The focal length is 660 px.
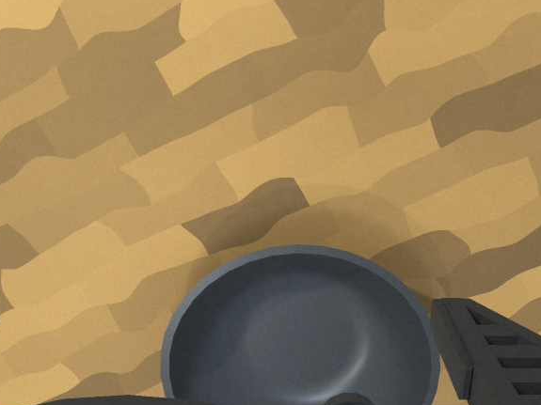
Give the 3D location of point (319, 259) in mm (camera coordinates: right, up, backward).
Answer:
(16, -19, -219)

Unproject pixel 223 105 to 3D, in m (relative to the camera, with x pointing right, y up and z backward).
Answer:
(-0.015, 0.032, -0.216)

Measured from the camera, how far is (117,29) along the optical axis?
0.686ft

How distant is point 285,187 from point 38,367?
12.0 cm

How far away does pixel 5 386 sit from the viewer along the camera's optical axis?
0.256 metres

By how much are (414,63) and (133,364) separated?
0.494 feet

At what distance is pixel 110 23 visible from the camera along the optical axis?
208 mm

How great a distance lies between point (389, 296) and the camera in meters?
0.221

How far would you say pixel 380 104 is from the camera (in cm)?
21.5

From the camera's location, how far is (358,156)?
221mm

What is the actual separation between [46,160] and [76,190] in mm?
14

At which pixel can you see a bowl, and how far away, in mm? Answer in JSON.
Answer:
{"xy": [302, 338], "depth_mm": 241}

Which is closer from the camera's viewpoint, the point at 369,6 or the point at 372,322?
the point at 369,6

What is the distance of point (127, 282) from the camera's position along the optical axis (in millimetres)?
239

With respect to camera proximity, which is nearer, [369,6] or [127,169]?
[369,6]

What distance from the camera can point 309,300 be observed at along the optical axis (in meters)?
0.235

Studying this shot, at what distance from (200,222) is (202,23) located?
0.068 meters
